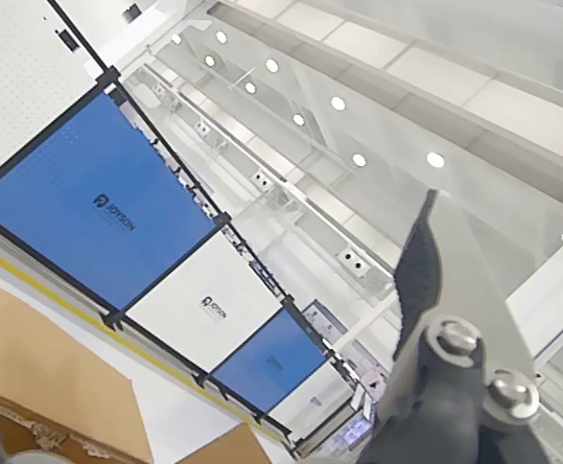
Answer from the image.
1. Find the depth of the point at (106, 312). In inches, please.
133.2
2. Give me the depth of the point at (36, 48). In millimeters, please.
2109
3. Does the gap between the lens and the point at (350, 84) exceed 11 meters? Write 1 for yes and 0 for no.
0
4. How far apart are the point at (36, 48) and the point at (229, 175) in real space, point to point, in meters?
4.852
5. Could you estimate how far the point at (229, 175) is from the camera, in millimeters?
6941
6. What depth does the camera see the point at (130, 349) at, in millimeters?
3504
